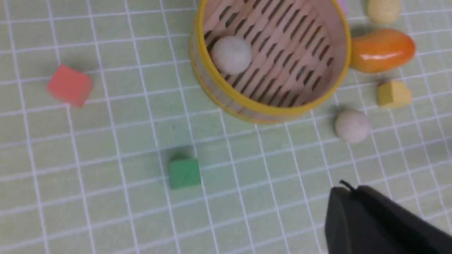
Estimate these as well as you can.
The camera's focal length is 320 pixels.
Using the camera axes x right, y down, z forward, what are the x, y, z coordinates of the yellow bun in cm? -> (26.6, -19.5, 54.7)
